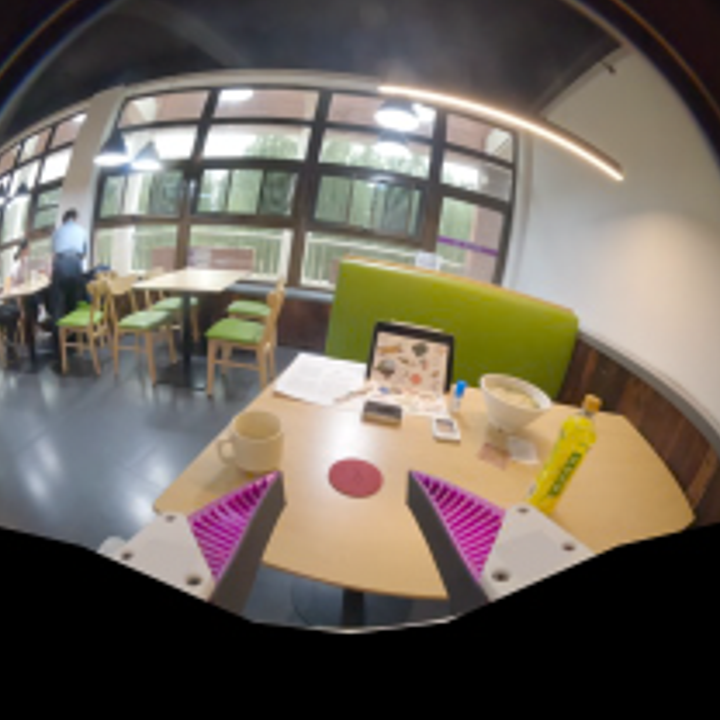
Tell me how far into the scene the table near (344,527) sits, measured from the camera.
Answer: 0.37 meters
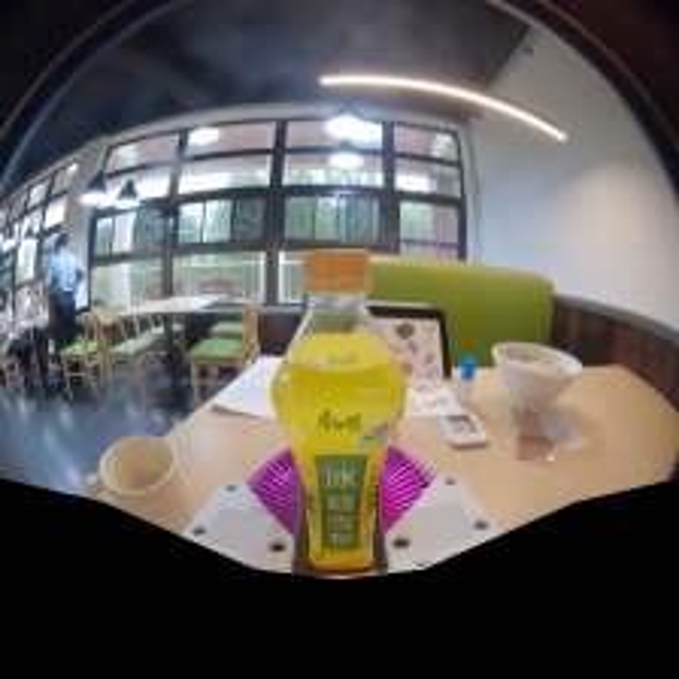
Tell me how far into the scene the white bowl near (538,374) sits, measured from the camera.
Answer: 0.33 meters
